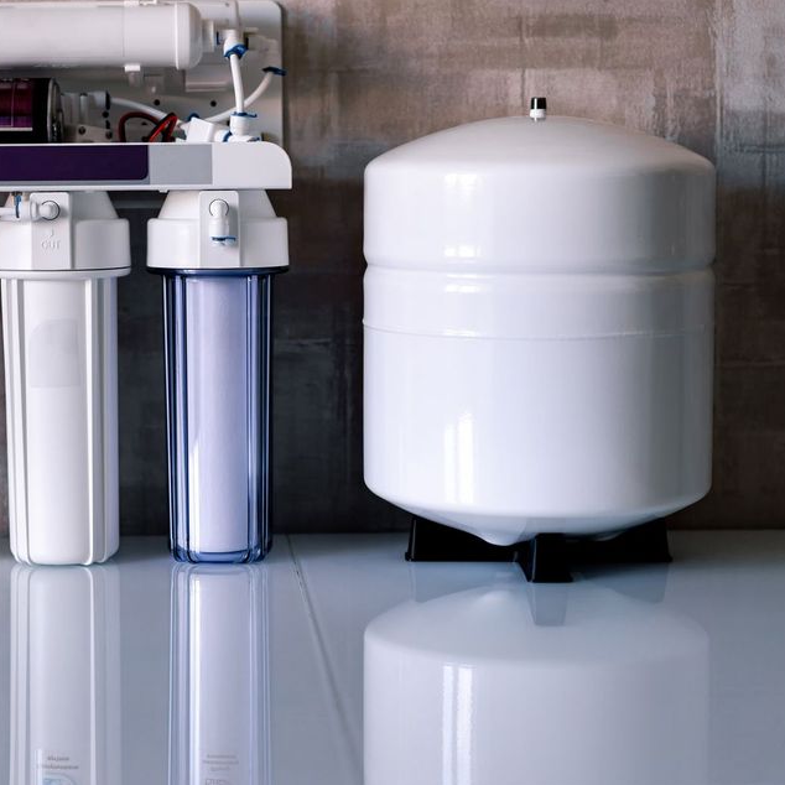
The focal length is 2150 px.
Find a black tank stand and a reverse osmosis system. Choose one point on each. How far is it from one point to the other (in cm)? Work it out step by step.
Black tank stand: at (542, 550), depth ≈ 167.1 cm
Reverse osmosis system: at (57, 263), depth ≈ 168.8 cm
Gap in the image plane ≈ 44.1 cm
Depth gap = 168.8 - 167.1 = 1.7 cm
Straight-line distance = √(gap in the image plane² + depth gap²) = √(44.1² + 1.7²) = 44.1 cm
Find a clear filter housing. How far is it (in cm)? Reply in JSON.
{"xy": [219, 412], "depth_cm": 170.5}
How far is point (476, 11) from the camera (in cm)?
184.5
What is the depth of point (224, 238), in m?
1.673
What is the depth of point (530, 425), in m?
1.599
